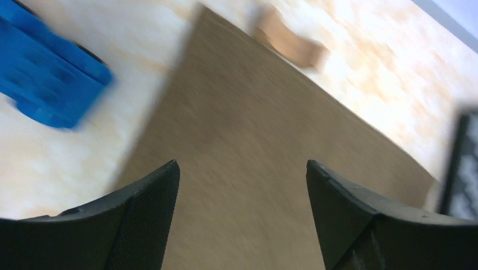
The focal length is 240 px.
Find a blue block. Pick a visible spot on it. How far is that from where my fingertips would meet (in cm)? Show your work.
Where the fingertips would meet: at (243, 166), depth ≈ 14.9 cm
Blue block: at (55, 79), depth ≈ 16.3 cm
Forward = object depth - fingertip depth = 16.3 - 14.9 = 1.4 cm
Right of the fingertips ≈ -12.7 cm
Down from the fingertips ≈ -5.7 cm
Straight-line distance = sqrt(forward^2 + right^2 + down^2) = sqrt(1.4^2 + (-12.7)^2 + (-5.7)^2) = 14.0 cm
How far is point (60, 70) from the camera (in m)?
0.16
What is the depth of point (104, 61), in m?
0.19
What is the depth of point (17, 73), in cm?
15.3
